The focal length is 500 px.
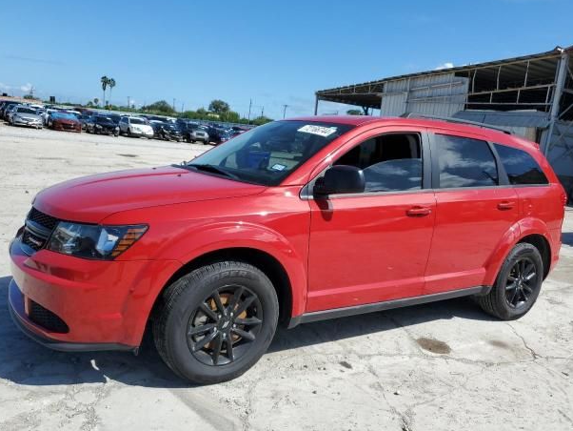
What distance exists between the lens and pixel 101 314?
2.74 meters

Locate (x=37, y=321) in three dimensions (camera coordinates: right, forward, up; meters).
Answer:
(-1.46, 2.90, -0.62)

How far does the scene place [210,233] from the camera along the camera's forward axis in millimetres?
2898

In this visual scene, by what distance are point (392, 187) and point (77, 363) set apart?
8.24 feet

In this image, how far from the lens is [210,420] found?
2.78m

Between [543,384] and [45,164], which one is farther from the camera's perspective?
[45,164]

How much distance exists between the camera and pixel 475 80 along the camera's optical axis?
25767 millimetres

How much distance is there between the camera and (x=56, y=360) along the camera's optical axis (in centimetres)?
323

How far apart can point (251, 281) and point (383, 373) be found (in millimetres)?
1231

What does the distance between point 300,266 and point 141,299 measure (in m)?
1.04

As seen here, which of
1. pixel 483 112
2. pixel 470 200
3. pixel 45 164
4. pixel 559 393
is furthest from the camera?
pixel 483 112

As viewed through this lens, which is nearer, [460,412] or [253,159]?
[460,412]

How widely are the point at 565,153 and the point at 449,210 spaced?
18712mm

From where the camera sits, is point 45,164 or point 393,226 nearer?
point 393,226

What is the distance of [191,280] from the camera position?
2.90 m

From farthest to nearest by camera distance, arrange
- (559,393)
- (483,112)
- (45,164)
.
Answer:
1. (483,112)
2. (45,164)
3. (559,393)

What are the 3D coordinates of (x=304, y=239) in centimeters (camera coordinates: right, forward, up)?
(11, 326, -16)

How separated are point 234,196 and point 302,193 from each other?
47 cm

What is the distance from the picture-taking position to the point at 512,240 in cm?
451

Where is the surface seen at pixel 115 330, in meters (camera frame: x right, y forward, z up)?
(-0.96, 2.78, -0.64)

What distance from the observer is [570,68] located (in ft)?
65.5

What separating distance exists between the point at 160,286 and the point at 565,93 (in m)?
24.6

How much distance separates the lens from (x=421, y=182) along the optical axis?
3.90 m
